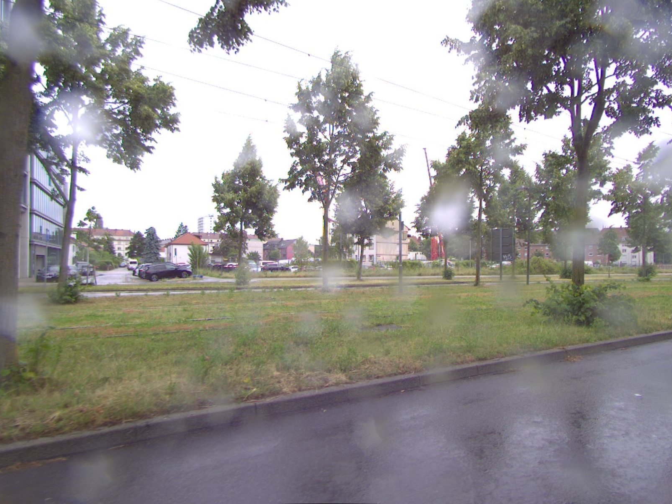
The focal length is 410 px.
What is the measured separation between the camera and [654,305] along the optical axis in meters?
11.3

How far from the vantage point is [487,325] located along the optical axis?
7.88m

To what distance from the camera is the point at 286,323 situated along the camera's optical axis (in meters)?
8.16

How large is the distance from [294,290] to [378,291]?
10.5 ft

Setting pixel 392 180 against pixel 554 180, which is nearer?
pixel 554 180

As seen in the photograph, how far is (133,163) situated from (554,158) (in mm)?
13206

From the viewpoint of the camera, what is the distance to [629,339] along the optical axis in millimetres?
7462

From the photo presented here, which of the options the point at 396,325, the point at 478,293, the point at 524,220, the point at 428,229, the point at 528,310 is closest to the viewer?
the point at 396,325

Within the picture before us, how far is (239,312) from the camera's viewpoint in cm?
929

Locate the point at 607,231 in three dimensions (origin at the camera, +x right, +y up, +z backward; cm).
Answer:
(3577, 258, -5486)

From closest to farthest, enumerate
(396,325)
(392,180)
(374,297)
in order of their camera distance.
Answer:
(396,325) < (374,297) < (392,180)

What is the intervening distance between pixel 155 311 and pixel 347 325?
458 cm

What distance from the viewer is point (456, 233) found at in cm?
4134

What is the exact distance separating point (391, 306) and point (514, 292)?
7.75 m

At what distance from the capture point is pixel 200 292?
47.4 feet

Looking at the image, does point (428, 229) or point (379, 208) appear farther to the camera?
point (428, 229)

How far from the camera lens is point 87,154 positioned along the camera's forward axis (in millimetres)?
14112

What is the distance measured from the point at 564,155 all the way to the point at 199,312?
930cm

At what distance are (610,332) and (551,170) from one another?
23723 millimetres

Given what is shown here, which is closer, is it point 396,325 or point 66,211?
point 396,325

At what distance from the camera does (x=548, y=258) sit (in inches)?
2527

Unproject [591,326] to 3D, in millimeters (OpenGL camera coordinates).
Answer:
(4560, -1285, -7438)

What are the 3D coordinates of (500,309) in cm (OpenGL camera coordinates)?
(427, -143, -1076)
